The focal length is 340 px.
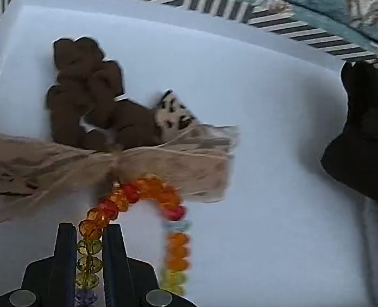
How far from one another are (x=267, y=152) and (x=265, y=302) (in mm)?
92

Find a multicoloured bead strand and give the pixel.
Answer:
(146, 187)

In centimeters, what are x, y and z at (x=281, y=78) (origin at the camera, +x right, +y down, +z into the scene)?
(7.7, -5.8, 26.0)

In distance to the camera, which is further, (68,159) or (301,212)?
(301,212)

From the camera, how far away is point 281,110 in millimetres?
240

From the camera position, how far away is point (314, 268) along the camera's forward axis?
0.18m

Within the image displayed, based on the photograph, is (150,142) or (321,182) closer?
(150,142)

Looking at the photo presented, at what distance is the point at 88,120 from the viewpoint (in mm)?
164

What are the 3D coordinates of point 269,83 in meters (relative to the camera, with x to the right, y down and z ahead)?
(0.064, -0.053, 0.251)

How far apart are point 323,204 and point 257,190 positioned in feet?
0.17

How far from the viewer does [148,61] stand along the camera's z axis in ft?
0.72

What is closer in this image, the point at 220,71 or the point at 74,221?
the point at 74,221

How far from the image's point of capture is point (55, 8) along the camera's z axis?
8.67 inches

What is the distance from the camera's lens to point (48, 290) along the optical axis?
0.253 feet

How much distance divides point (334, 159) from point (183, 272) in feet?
0.38

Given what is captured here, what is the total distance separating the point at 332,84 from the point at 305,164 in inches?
4.29

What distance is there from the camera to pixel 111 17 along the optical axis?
233 mm

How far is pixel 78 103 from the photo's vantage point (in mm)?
163
